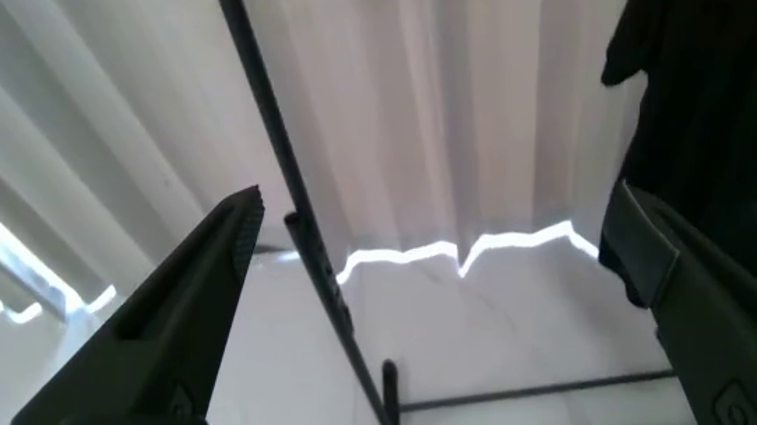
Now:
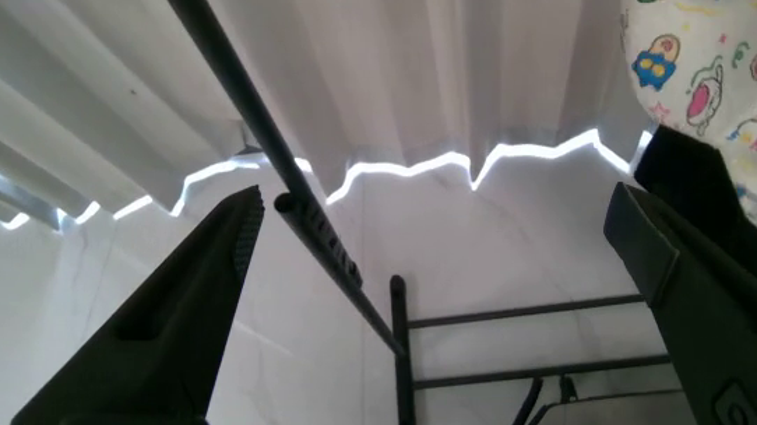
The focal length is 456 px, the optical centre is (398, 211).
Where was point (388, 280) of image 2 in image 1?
[381, 364]
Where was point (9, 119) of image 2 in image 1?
[52, 205]
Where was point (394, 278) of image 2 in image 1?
[386, 362]
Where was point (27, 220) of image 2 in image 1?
[39, 312]
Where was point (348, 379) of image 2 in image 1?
out of view
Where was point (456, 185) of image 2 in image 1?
[445, 279]
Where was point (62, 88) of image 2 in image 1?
[104, 179]
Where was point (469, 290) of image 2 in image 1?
[459, 374]
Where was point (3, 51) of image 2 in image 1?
[66, 144]
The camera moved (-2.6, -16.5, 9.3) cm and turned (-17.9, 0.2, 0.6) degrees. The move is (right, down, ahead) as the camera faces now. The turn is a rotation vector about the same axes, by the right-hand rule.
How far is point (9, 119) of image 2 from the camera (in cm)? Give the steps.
Same point in image 1: (52, 205)
Lens distortion: small
With the camera's turn undone = (52, 205) rotated by (17.9, -0.2, -0.6) degrees = (30, 61)
Disparity in y = 61 - 119 = -58 px
Pixels from centre = 61 - 211 = -150 px
Depth = (focal length * move down - pixels from centre * move ahead) / disparity = (456 * (-16.5) - (-150) * 9.3) / (-58) = (-7524 - (-1395)) / (-58) = -6129 / (-58) = 105.7 cm
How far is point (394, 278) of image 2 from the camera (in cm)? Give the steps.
Same point in image 1: (386, 362)
Lens distortion: small
With the camera's turn undone = (386, 362) rotated by (17.9, -0.2, -0.6) degrees = (386, 214)
Disparity in y = 214 - 278 = -64 px
Pixels from centre = 214 - 211 = 3 px
Depth = (focal length * move down - pixels from centre * move ahead) / disparity = (456 * (-16.5) - 3 * 9.3) / (-64) = (-7524 - 27.9) / (-64) = -7551.9 / (-64) = 118.0 cm
